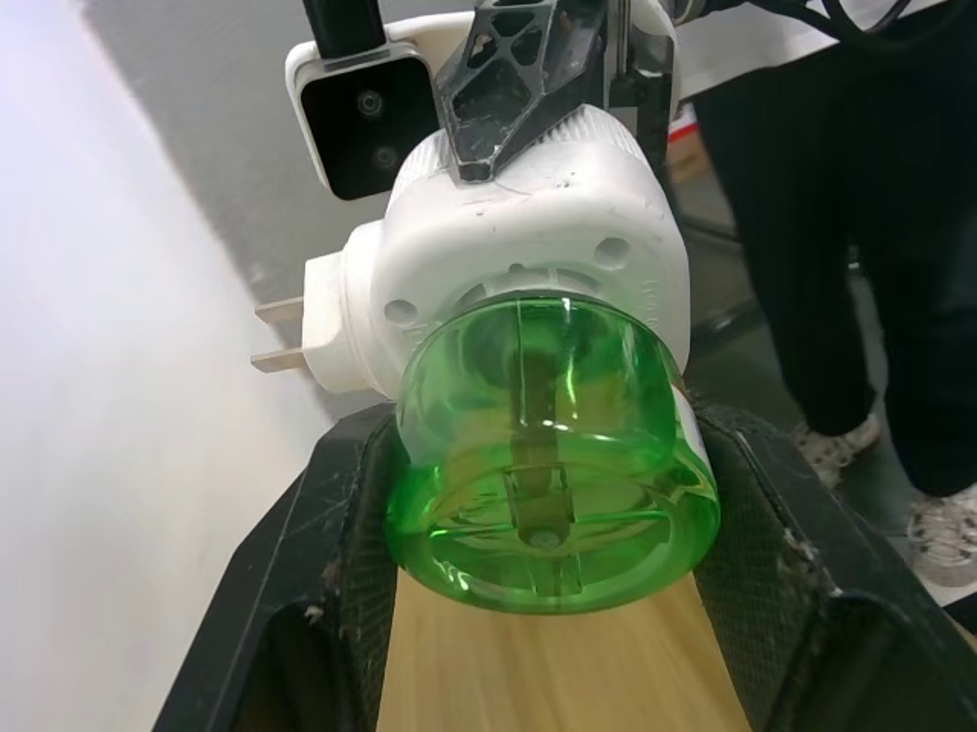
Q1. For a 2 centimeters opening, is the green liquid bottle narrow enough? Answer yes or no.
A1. no

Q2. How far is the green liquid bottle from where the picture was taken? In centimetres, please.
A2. 7.2

